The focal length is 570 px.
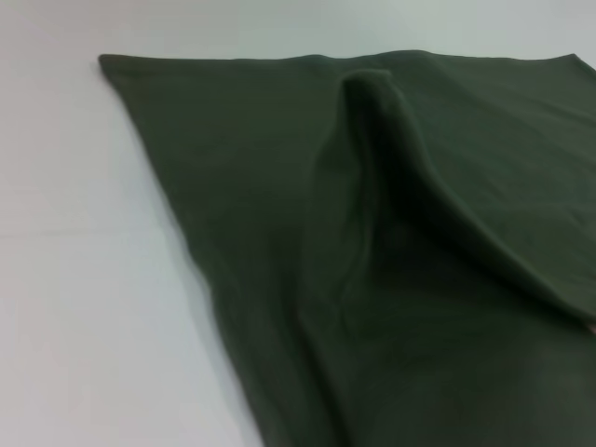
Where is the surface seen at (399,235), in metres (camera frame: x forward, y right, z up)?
(0.322, 0.061, -0.005)

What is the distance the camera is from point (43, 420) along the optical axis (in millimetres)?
204

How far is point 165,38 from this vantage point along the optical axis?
0.478m

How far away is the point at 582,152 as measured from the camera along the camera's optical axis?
0.454 metres

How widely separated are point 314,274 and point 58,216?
13.2 centimetres

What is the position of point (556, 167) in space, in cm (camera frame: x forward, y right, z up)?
(42.7, 19.7, 4.4)

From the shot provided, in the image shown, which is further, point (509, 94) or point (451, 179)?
point (509, 94)

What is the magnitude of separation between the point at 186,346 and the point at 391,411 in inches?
3.49

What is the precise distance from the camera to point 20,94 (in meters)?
0.368

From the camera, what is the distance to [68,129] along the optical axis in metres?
0.348

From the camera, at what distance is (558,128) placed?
18.96 inches

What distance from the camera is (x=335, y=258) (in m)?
0.297

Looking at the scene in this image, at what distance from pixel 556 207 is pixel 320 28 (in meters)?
0.301

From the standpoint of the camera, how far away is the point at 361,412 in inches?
9.00

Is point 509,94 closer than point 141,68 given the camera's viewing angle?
No

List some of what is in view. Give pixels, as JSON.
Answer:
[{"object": "soft ridge", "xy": [372, 102]}]

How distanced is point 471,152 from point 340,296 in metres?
0.202

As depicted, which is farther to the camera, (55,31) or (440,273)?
(55,31)
